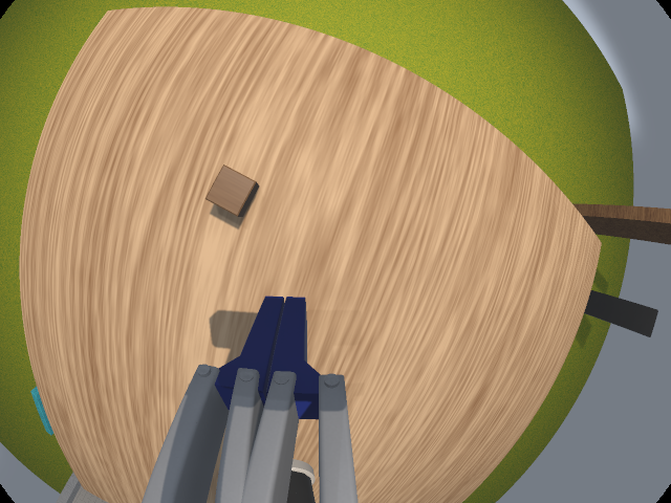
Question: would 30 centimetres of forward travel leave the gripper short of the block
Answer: Nope.

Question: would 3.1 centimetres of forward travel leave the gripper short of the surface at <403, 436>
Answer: Yep.

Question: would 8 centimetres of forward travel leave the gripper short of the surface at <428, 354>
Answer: Yep.

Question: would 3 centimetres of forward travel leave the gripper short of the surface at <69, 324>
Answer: Yep.

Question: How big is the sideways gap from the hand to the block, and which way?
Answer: Left by 6.2 centimetres.

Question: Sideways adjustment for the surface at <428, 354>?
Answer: Right by 15.0 centimetres.

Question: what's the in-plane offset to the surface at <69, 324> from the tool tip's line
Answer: Left by 33.6 centimetres, down by 9.8 centimetres.

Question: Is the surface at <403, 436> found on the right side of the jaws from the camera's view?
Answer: Yep.

